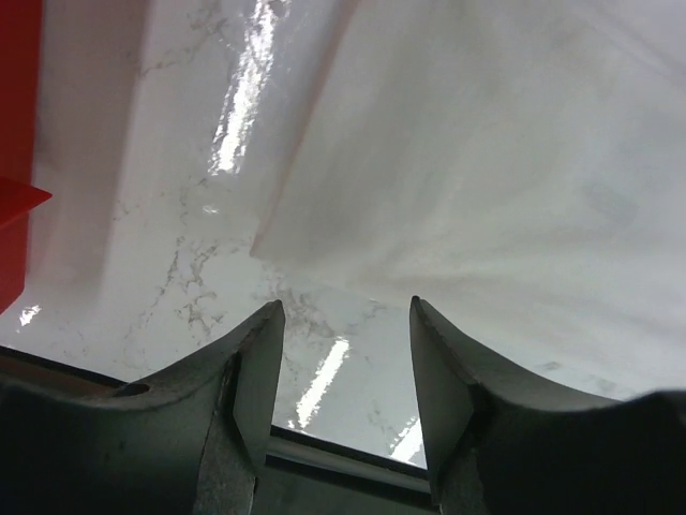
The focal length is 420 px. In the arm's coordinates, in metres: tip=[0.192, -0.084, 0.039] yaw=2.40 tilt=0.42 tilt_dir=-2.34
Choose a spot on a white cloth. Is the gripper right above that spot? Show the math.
White cloth: at (489, 165)
Going straight down, the gripper lands at: (344, 268)
Gap right in the picture ≈ 0.056 m
Gap up in the picture ≈ 0.044 m
Picture right, in the arm's axes = (cos(yaw), sin(yaw)) = (cos(2.40), sin(2.40)) = (-0.737, 0.675)
Picture up, in the arm's axes = (-sin(yaw), cos(yaw)) = (-0.675, -0.737)
Move = gap right × picture right + gap up × picture up = 0.056 × (-0.737, 0.675) + 0.044 × (-0.675, -0.737) = (-0.071, 0.005) m
Target = tip + move = (0.192, -0.084) + (-0.071, 0.005) = (0.121, -0.079) m
Distance to move = √((-0.071)² + 0.005²) = 0.071 m
Lined up (within 0.02 m)? 0.071 ≥ 0.02, so no
